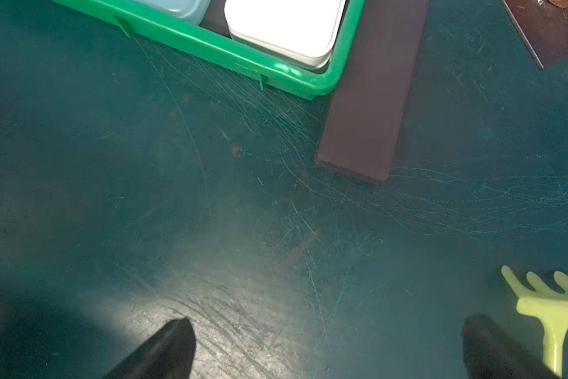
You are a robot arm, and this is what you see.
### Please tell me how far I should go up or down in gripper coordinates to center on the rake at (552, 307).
Down 11.9 centimeters.

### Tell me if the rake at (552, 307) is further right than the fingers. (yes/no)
Yes

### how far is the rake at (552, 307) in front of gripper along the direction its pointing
Approx. 11.6 centimeters.

